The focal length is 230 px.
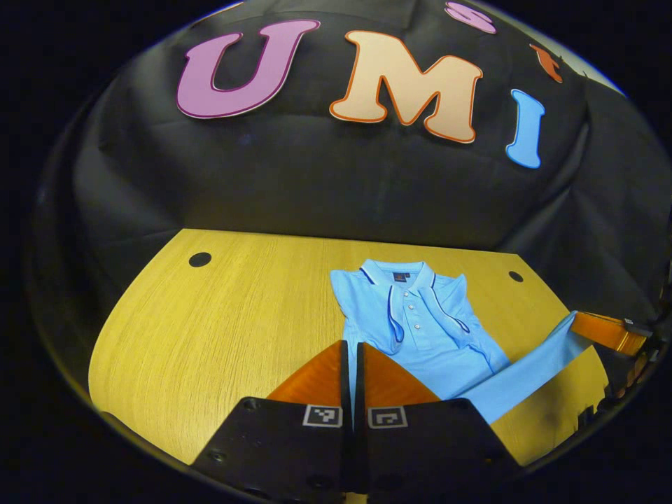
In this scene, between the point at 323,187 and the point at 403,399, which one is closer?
the point at 403,399

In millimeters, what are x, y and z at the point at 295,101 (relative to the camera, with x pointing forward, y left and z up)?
(329, 85, 322)

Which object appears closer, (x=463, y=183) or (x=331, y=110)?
(x=331, y=110)

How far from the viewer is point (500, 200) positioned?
48.4 cm

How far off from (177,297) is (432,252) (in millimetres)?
593

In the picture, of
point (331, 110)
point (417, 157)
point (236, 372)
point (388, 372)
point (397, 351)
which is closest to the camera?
point (388, 372)

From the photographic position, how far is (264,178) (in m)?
0.43

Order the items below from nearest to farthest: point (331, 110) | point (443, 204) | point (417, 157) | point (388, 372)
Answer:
point (388, 372)
point (331, 110)
point (417, 157)
point (443, 204)

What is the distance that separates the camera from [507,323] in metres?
0.33

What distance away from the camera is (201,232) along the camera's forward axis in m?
0.51

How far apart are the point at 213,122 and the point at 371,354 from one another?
0.50 meters

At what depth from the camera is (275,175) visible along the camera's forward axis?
43.2 cm

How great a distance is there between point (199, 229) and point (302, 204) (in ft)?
0.99

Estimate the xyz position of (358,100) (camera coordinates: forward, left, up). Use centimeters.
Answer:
(33.3, -3.5, 32.9)

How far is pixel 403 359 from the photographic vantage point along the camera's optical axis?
0.902ft

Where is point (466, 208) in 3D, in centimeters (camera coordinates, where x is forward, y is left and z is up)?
(49.6, -33.4, 13.1)

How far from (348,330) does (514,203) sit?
0.62 m

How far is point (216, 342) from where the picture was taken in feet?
0.88

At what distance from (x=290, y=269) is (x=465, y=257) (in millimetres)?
459

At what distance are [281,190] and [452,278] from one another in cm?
44.2

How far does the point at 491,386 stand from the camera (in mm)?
206

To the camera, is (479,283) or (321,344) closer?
(321,344)

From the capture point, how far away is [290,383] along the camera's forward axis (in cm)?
8.9
